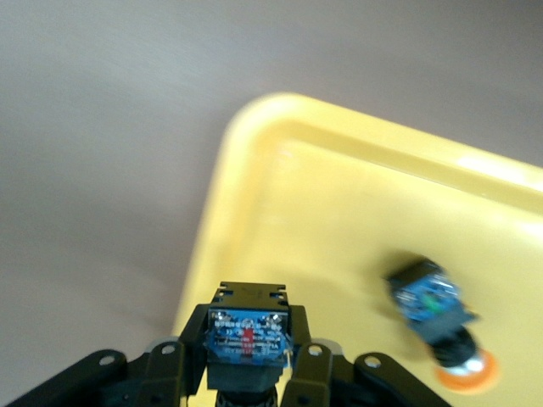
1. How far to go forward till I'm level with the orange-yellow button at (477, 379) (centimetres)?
4.0 cm from the fingertips.
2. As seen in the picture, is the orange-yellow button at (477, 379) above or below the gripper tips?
The orange-yellow button at (477, 379) appears below the gripper tips in the picture.
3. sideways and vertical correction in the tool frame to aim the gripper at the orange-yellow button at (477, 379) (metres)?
Move 0.144 m to the right and 0.059 m down.
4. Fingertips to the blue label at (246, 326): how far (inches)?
I estimate 1.5 in.
